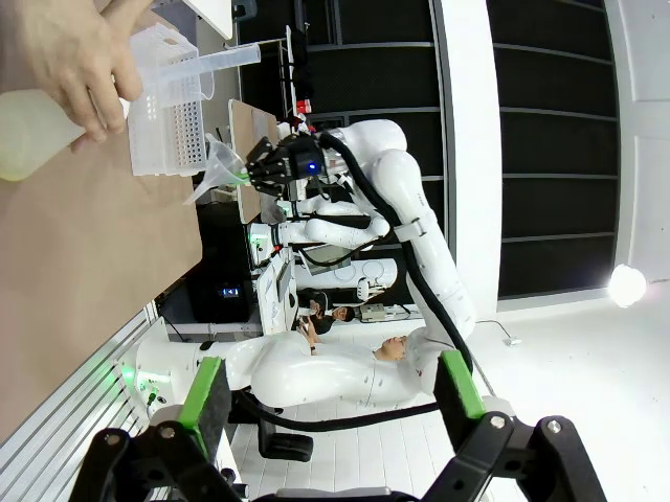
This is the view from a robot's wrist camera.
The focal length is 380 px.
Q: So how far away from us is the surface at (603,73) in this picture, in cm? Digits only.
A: 378.3
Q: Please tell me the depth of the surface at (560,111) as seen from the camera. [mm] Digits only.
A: 3989
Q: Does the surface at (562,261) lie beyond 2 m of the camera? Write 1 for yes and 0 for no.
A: 1
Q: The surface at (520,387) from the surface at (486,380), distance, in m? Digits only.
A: 0.366
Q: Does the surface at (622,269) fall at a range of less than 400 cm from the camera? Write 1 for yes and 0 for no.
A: 1
